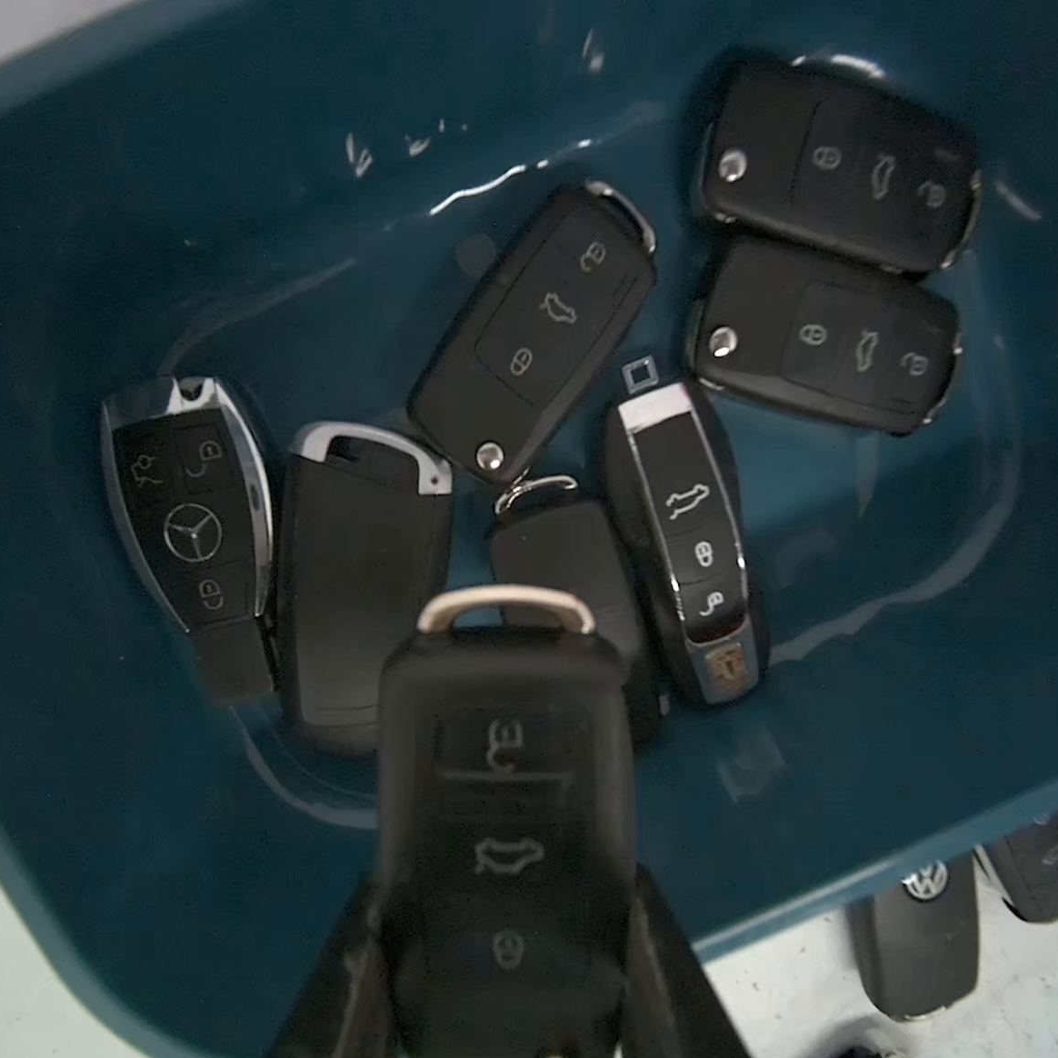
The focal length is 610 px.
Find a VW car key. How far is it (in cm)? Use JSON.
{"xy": [368, 490], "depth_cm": 13.9}
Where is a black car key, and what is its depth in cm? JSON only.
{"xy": [538, 331], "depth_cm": 13.3}
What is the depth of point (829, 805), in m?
0.124
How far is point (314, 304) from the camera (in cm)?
14.4
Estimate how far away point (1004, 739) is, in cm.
12.2
